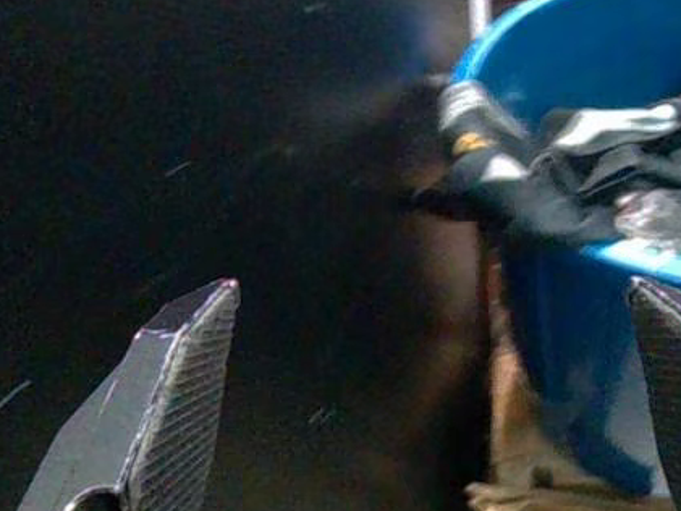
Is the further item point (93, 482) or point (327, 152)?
point (327, 152)

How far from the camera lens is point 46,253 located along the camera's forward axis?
158 millimetres

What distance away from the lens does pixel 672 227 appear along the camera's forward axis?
1.153 feet

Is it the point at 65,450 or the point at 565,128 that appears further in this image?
the point at 565,128

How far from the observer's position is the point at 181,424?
84mm

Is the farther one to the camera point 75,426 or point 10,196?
point 10,196

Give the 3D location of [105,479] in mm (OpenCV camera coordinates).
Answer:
(-24, 23, 69)

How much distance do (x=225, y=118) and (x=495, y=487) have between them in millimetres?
411

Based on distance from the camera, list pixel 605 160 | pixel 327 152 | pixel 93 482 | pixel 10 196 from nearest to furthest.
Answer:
pixel 93 482
pixel 10 196
pixel 327 152
pixel 605 160

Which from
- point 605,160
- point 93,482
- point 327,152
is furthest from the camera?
point 605,160

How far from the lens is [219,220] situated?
0.227 meters

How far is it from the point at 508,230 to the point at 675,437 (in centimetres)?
22.3

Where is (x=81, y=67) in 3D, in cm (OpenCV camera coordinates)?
(-6.5, -4.7, 16.3)

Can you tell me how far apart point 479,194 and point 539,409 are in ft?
0.856

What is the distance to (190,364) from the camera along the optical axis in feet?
0.285

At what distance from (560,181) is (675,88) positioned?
0.165 meters

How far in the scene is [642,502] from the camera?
19.71 inches

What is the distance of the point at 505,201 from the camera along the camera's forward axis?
12.35 inches

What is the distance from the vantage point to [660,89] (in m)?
0.506

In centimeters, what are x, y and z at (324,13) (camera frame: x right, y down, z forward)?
(-0.7, -11.0, 29.5)

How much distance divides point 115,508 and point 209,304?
0.036m

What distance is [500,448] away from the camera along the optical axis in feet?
1.862

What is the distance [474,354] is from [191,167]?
463mm
